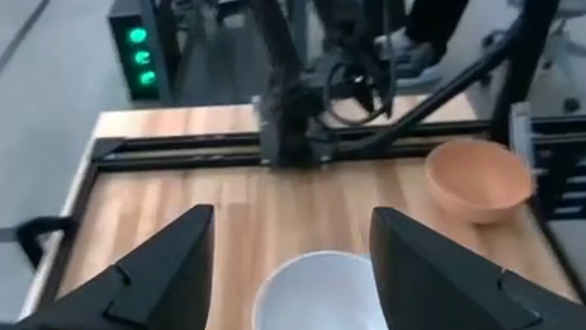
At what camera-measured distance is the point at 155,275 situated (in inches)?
2.82

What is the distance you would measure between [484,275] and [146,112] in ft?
3.271

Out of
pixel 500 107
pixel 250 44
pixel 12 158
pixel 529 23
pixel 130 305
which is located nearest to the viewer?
pixel 130 305

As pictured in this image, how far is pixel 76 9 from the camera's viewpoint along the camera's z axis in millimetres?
3483

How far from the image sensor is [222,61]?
113.13 inches

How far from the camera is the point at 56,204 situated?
2.034m

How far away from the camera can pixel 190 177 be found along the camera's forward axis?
0.878m

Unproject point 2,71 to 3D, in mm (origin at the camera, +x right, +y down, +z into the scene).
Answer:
(-1800, -577, 2856)

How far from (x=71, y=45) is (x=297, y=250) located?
9.489ft

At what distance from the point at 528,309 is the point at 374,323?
477mm

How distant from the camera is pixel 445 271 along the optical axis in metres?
0.077

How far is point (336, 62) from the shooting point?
24.86 inches

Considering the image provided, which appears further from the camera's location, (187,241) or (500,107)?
(500,107)

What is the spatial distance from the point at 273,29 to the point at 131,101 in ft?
6.655

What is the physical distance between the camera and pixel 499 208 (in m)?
0.751

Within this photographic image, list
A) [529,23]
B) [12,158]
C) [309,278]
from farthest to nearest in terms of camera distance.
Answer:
1. [12,158]
2. [529,23]
3. [309,278]

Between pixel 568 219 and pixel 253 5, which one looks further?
pixel 568 219

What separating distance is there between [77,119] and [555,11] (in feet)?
7.605

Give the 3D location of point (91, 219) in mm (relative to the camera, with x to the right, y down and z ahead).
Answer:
(-343, 92, 806)

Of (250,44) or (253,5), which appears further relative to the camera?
(250,44)

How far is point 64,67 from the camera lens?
113.63 inches

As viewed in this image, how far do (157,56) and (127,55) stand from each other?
241mm

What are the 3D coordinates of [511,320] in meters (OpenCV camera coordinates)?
(0.027, 0.019, 0.064)
